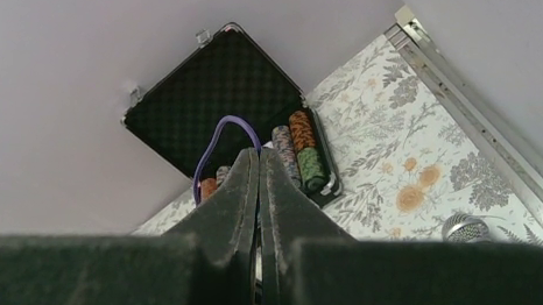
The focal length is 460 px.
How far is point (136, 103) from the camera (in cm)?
88.4
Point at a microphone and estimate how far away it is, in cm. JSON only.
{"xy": [464, 227], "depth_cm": 49.8}
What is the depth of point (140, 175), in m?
0.999
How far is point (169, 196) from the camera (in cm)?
105.0
